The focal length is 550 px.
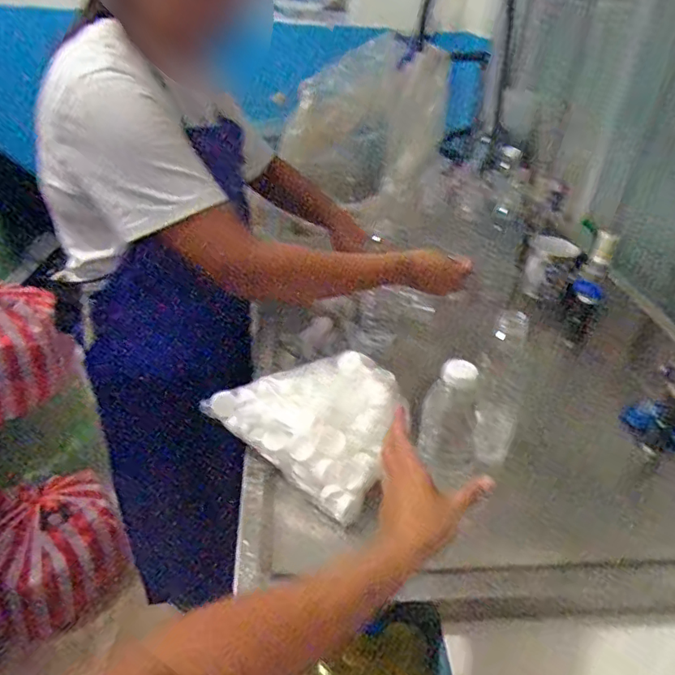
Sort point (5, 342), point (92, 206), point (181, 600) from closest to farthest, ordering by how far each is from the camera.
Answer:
point (92, 206) < point (181, 600) < point (5, 342)

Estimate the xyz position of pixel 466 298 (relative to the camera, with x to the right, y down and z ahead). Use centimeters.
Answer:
(24.4, -7.3, 103.5)

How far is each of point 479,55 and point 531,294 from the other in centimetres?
61.5

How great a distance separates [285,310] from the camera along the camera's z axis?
0.89 metres

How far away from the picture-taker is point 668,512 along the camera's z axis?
0.70 meters

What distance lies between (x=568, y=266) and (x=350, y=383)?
57.9 cm

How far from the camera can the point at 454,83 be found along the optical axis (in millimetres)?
1269

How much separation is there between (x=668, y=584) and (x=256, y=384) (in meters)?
0.51

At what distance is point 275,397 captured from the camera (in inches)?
25.41

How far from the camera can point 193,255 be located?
0.76 m

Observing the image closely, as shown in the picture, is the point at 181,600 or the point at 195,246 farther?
the point at 181,600

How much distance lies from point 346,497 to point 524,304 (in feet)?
2.03

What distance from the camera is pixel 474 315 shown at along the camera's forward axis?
1.05m

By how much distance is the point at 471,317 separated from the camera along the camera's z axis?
1.05 m

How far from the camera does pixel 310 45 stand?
1333mm

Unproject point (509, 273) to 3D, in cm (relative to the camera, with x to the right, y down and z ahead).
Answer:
(32.1, -11.9, 102.5)

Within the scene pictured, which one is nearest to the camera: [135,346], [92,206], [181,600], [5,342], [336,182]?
[92,206]

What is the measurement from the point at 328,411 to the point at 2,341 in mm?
931

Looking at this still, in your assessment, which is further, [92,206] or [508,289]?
[508,289]

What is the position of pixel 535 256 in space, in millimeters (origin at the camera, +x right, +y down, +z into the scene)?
(364, -149, 1012)

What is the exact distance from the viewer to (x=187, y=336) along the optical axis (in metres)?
0.85

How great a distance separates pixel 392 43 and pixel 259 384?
0.92 meters
